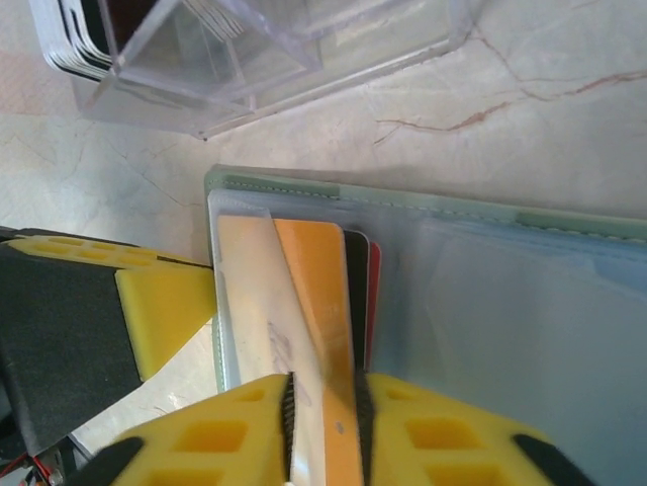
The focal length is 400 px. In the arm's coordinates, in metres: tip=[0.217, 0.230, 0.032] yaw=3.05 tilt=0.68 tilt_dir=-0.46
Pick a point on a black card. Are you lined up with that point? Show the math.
Black card: pixel (356, 284)
Going straight down, the gripper lands at: (345, 378)
Gap right in the image ≈ 0.000 m
Gap up in the image ≈ 0.023 m
Image right, in the arm's axes = (cos(yaw), sin(yaw)) = (cos(3.05), sin(3.05)) = (-0.996, 0.091)
Image up, in the arm's axes = (-sin(yaw), cos(yaw)) = (-0.091, -0.996)
Move = gap right × image right + gap up × image up = 0.000 × (-0.996, 0.091) + 0.023 × (-0.091, -0.996) = (-0.002, -0.023) m
New position = tip + move = (0.217, 0.230) + (-0.002, -0.023) = (0.215, 0.207) m
Length of the move = √((-0.002)² + (-0.023)²) = 0.023 m
Lined up (within 0.02 m)? 0.023 ≥ 0.02, so no
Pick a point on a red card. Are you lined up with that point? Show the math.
Red card: pixel (375, 295)
Going straight down, the gripper lands at: (345, 378)
Gap right in the image ≈ 0.004 m
Gap up in the image ≈ 0.020 m
Image right, in the arm's axes = (cos(yaw), sin(yaw)) = (cos(3.05), sin(3.05)) = (-0.996, 0.091)
Image up, in the arm's axes = (-sin(yaw), cos(yaw)) = (-0.091, -0.996)
Move = gap right × image right + gap up × image up = 0.004 × (-0.996, 0.091) + 0.020 × (-0.091, -0.996) = (-0.006, -0.020) m
New position = tip + move = (0.217, 0.230) + (-0.006, -0.020) = (0.211, 0.210) m
Length of the move = √((-0.006)² + (-0.020)²) = 0.021 m
Lined up (within 0.02 m)? 0.021 ≥ 0.02, so no
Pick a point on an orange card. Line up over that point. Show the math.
Orange card: pixel (316, 295)
Going straight down, the gripper lands at: (345, 378)
Gap right in the image ≈ -0.008 m
Gap up in the image ≈ 0.020 m
Image right, in the arm's axes = (cos(yaw), sin(yaw)) = (cos(3.05), sin(3.05)) = (-0.996, 0.091)
Image up, in the arm's axes = (-sin(yaw), cos(yaw)) = (-0.091, -0.996)
Move = gap right × image right + gap up × image up = -0.008 × (-0.996, 0.091) + 0.020 × (-0.091, -0.996) = (0.006, -0.021) m
New position = tip + move = (0.217, 0.230) + (0.006, -0.021) = (0.223, 0.209) m
Length of the move = √(0.006² + (-0.021)²) = 0.022 m
Already lined up (within 0.02 m)? 0.022 ≥ 0.02, so no
